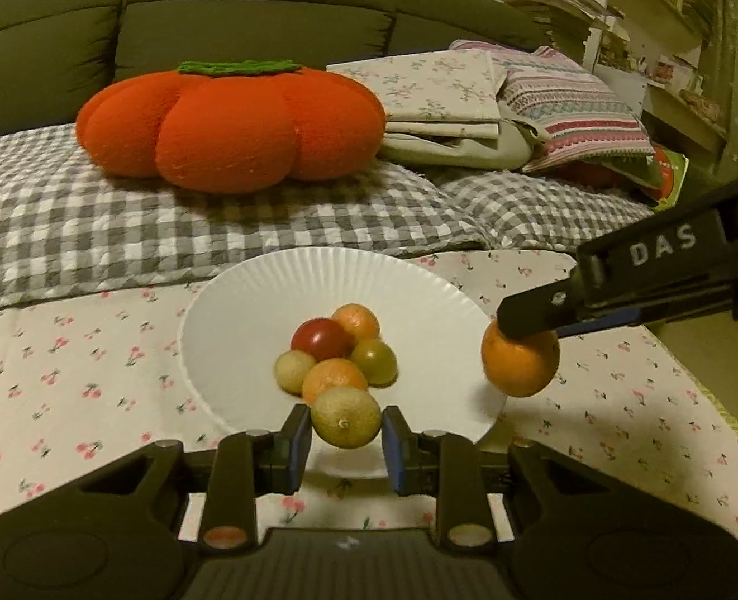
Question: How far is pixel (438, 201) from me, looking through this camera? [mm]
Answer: Roughly 483 millimetres from the viewpoint.

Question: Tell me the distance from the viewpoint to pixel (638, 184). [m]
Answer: It's about 0.693 metres away.

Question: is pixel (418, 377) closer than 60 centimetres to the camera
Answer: yep

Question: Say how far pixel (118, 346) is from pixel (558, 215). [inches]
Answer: Just about 21.4 inches.

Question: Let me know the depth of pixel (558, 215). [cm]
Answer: About 53.1 centimetres.

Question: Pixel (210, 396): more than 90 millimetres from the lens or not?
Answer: yep

